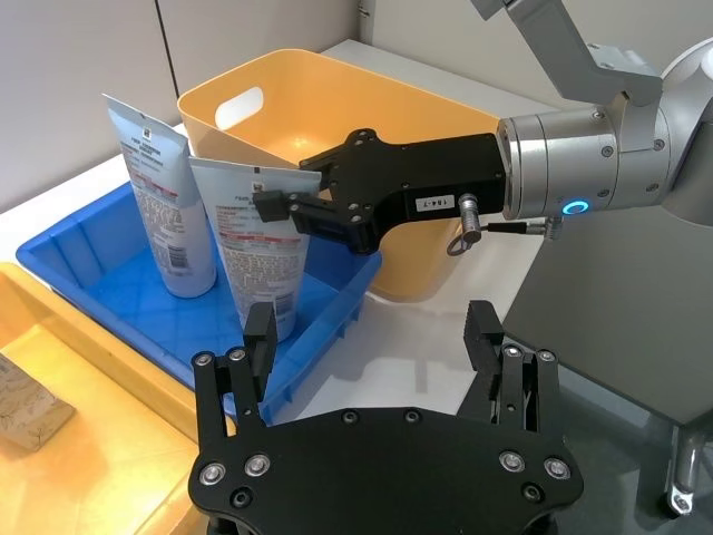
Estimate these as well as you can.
Looking at this photo, is the spot at pixel x=50, y=25 farther from the camera than the squeeze tube at x=259, y=239? Answer: yes
Next, the distance between the spot at pixel x=246, y=87 and the squeeze tube at x=259, y=239. Use centimeters. Answer: approximately 26.9 cm
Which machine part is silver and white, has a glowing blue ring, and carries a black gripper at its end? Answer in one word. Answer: Arm
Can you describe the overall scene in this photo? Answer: A robot arm with a black gripper reaches in from the right towards two white squeeze tubes standing in a blue bin. Yellow-orange bins sit behind and in front of the blue one on a white surface, with plain pale walls around them. The black jaws of another gripper stick up at the bottom of the view.
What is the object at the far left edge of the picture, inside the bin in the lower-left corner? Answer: It is a small light-brown block or box with a marbled, wood-like surface.
The spot at pixel x=312, y=207 vs the spot at pixel x=61, y=406, which is nearer the lens? Answer: the spot at pixel x=312, y=207
